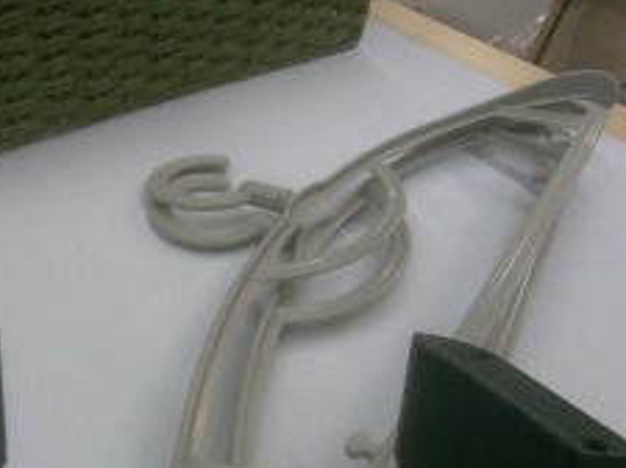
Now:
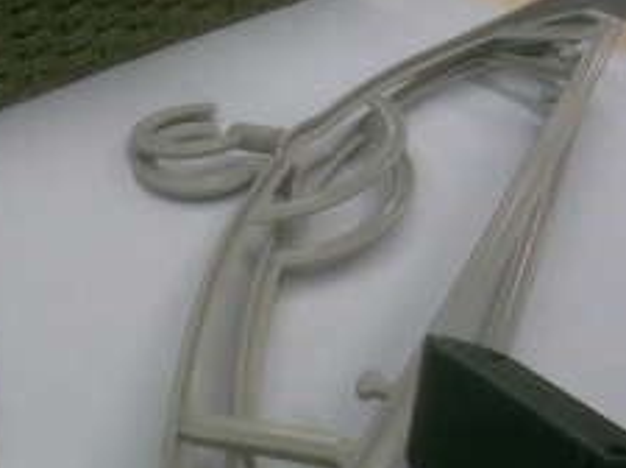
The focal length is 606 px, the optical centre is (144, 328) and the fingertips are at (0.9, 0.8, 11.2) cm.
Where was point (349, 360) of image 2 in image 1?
[340, 418]
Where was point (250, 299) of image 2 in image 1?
[252, 352]
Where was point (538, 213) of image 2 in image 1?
[522, 286]
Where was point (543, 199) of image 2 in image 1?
[529, 272]
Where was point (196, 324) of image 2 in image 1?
[202, 375]
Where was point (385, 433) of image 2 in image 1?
out of view
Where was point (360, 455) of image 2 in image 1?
out of view
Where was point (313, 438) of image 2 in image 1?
out of view
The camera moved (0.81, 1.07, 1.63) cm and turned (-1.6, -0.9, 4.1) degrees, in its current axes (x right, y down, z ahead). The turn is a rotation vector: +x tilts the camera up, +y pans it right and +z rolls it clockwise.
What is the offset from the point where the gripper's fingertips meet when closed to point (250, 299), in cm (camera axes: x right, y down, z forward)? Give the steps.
In image 1: (252, 352)
Lens distortion: small
Corrected for the turn = (252, 352) rotated by (1.6, 0.9, -4.1) degrees = (263, 327)
Shift in y = 327 − 299 = 28 px
Pixels from centre = 327 − 328 = -1 px
Depth = (focal length × move down − pixels from centre × move ahead) ÷ shift = (606 × 1.07 − (-1) × 1.63) ÷ 28 = (648.42 − (-1.63)) ÷ 28 = 650.05 ÷ 28 = 23.2 cm
Right of the camera = (x − centre x) × depth ÷ focal length = (250 − 144) × 23.2 ÷ 606 = 4.1 cm
Down from the camera = (y − centre y) × depth ÷ focal length = (299 − 328) × 23.2 ÷ 606 = -1.1 cm
From the fingertips = (right, down, depth) − fingertips = (4.1, -1.1, 23.2) − (0.9, 0.8, 11.2) = (3.2, -1.9, 12.0) cm
Would the fingertips close on that exact spot? no
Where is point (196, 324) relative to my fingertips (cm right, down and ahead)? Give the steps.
In image 1: (202, 375)
Lens distortion: small
Corrected for the turn = (202, 375) rotated by (1.6, 0.9, -4.1) degrees = (214, 353)
Shift in y = 353 − 324 = 29 px
Pixels from centre = 353 − 328 = 25 px
Depth = (focal length × move down − pixels from centre × move ahead) ÷ shift = (606 × 1.07 − 25 × 1.63) ÷ 29 = (648.42 − 40.75) ÷ 29 = 607.67 ÷ 29 = 21.0 cm
Right of the camera = (x − centre x) × depth ÷ focal length = (196 − 144) × 21.0 ÷ 606 = 1.8 cm
Down from the camera = (y − centre y) × depth ÷ focal length = (324 − 328) × 21.0 ÷ 606 = -0.1 cm
From the fingertips = (right, down, depth) − fingertips = (1.8, -0.1, 21.0) − (0.9, 0.8, 11.2) = (0.9, -0.9, 9.8) cm
Would the fingertips close on that exact spot? no
